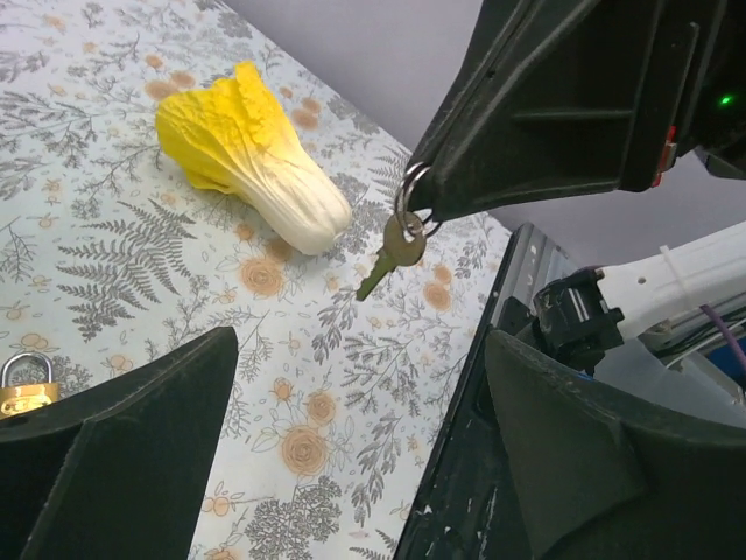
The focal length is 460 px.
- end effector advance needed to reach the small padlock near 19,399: 49 millimeters
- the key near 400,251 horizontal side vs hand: Right
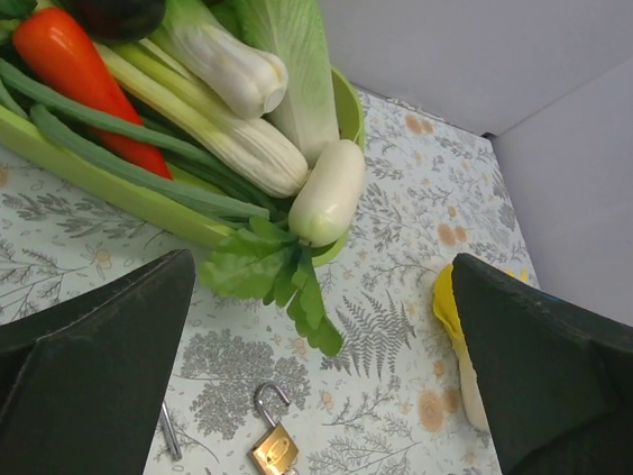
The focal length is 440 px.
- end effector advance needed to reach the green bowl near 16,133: 146 millimeters
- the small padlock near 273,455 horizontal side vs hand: Left
